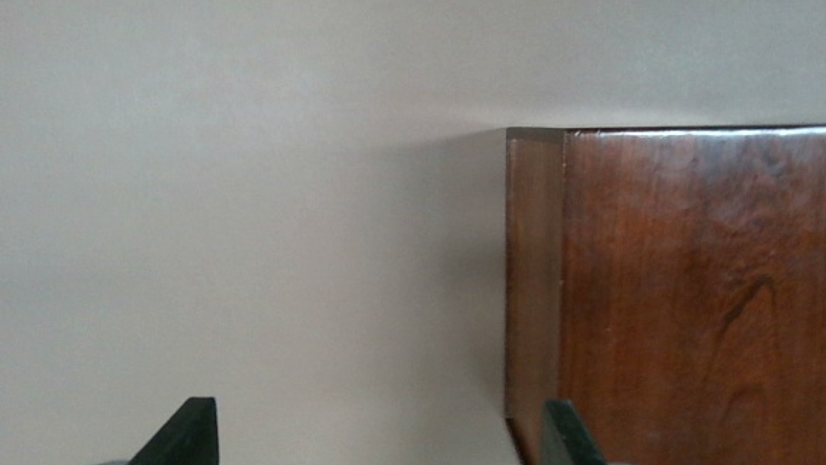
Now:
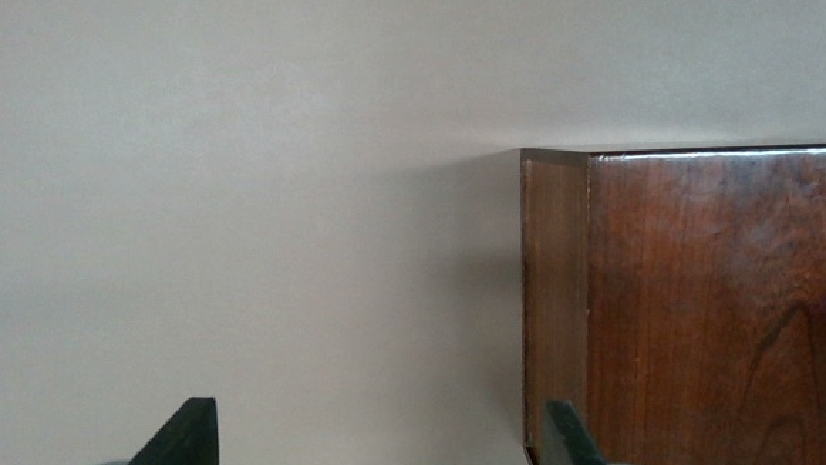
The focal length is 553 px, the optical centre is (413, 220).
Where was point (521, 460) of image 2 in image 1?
[502, 430]
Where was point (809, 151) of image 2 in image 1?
[778, 132]
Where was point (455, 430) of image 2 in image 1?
[439, 401]
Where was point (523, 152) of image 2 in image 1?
[509, 131]
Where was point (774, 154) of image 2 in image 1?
[743, 134]
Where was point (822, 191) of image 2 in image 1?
[789, 170]
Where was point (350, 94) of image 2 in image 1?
[340, 71]
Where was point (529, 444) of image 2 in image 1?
[509, 415]
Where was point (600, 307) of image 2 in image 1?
[573, 279]
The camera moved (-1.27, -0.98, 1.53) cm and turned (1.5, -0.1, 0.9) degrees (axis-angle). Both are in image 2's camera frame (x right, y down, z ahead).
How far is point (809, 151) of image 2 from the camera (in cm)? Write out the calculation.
Match in image 1: (778, 132)
Lens distortion: small
Corrected for the turn = (778, 132) rotated by (-1.5, 0.1, -0.9) degrees = (777, 141)
Shift in x = 777 - 809 = -32 px
Pixels from centre = 777 - 413 = 364 px
Depth = (focal length * move right - pixels from centre * move ahead) / shift = (553 * (-1.27) - 364 * 1.53) / (-32) = (-702.31 - 556.92) / (-32) = -1259.23 / (-32) = 39.4 cm
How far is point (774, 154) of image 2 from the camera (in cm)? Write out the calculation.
Match in image 1: (743, 134)
Lens distortion: small
Corrected for the turn = (743, 134) rotated by (-1.5, 0.1, -0.9) degrees = (742, 144)
Shift in x = 742 - 774 = -32 px
Pixels from centre = 742 - 413 = 329 px
Depth = (focal length * move right - pixels from centre * move ahead) / shift = (553 * (-1.27) - 329 * 1.53) / (-32) = (-702.31 - 503.37) / (-32) = -1205.68 / (-32) = 37.7 cm
